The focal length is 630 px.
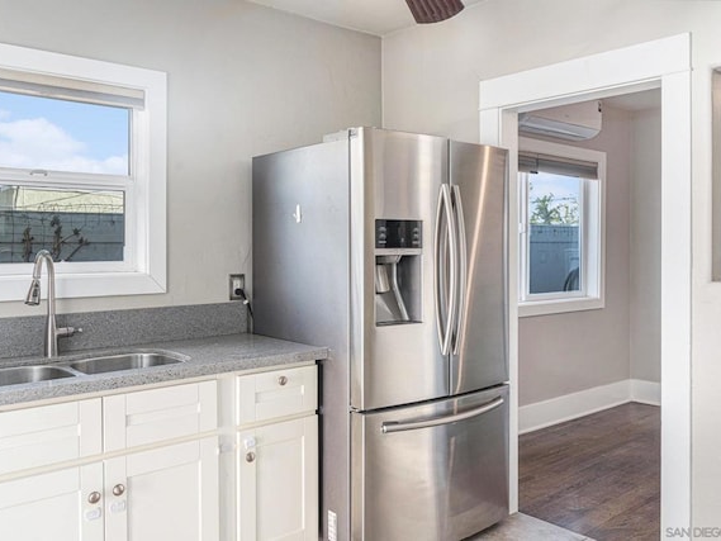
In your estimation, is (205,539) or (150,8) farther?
(150,8)

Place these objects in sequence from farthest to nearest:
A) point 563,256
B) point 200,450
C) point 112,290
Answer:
point 563,256, point 112,290, point 200,450

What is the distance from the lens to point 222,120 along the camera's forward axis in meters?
3.02

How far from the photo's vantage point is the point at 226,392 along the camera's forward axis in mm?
2360

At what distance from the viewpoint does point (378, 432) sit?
2501mm

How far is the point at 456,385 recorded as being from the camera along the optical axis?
2.71m

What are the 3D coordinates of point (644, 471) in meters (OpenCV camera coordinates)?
(1.64, 1.16, 3.68)

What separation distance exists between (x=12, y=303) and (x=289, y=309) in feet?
3.62

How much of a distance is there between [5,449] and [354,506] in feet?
4.15

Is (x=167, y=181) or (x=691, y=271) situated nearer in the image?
(x=691, y=271)

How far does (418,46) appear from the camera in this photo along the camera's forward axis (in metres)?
3.45

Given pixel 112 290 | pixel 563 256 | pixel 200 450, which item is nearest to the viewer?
pixel 200 450

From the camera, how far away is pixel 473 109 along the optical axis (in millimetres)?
3172

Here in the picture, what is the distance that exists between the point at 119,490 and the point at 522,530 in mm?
1822

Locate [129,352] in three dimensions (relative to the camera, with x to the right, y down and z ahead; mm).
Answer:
(-954, 340, 2618)

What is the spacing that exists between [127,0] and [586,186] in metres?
3.72

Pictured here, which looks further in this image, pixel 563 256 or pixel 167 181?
pixel 563 256

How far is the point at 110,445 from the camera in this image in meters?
2.06

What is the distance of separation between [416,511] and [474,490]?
12.9 inches

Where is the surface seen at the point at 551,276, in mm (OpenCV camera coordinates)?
(1447, 48, 4811)

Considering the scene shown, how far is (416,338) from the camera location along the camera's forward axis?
2.58 meters

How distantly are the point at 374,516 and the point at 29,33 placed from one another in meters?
2.33

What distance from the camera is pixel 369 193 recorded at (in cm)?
246
